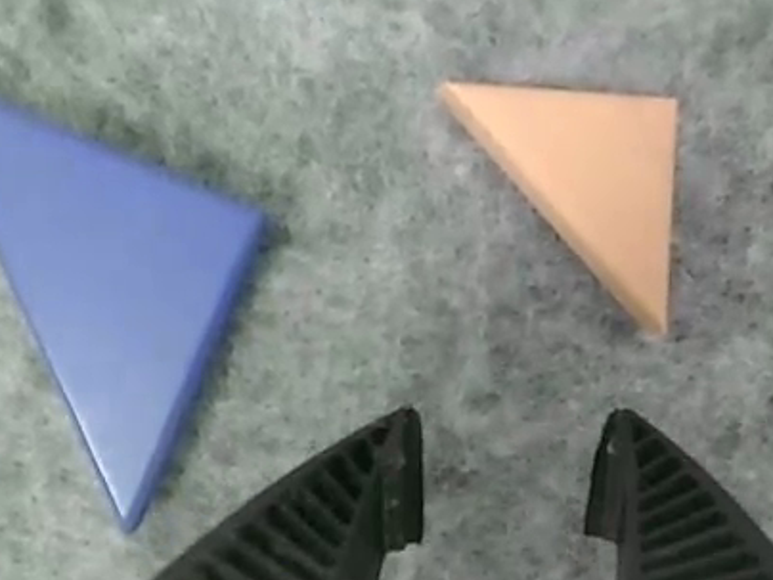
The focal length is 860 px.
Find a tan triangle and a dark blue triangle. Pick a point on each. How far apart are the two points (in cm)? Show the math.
Tan triangle: at (588, 186), depth: about 12.2 cm
Dark blue triangle: at (108, 270), depth: about 11.4 cm
Offset across the image: about 6.6 cm
Depth offset = 12.2 - 11.4 = 0.8 cm
Total distance = sqrt(offset across the image^2 + depth offset^2) = sqrt(6.6^2 + 0.8^2) = 6.6 cm
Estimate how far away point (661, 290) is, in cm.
12.4
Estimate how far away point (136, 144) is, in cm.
12.4
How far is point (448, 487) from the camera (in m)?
0.13
